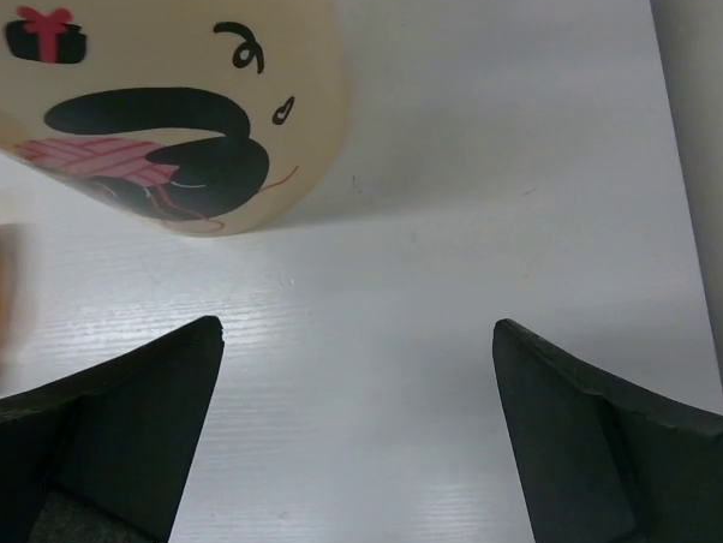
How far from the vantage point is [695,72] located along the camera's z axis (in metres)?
0.333

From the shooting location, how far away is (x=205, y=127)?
197 mm

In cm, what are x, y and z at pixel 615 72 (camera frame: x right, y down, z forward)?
(18.7, -14.7, 33.9)

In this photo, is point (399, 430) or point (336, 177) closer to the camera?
point (399, 430)

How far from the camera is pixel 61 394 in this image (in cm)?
8.6

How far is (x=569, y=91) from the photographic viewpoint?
338 mm

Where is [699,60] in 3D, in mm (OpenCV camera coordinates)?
(245, -153, 331)

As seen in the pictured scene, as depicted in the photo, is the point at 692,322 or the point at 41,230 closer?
the point at 692,322

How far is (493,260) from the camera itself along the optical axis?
1.064ft

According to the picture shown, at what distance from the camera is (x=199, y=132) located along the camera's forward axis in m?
0.197

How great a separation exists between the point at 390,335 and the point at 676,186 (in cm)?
22.9

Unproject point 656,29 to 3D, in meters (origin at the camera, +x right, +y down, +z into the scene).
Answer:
(0.232, -0.190, 0.359)

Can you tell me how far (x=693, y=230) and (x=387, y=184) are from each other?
8.85 inches

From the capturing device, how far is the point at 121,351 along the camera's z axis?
327 mm

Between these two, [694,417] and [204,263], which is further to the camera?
[204,263]

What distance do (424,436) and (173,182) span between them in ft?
0.715

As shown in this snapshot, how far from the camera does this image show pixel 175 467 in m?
0.118

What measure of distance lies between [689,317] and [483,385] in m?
0.150

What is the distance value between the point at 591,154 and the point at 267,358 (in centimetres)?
27.0

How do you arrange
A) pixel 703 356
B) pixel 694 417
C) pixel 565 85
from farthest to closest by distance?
pixel 565 85, pixel 703 356, pixel 694 417

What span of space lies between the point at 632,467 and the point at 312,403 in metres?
0.266

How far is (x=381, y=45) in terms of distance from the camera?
0.349m

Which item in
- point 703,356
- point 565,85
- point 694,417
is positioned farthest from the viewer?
point 565,85
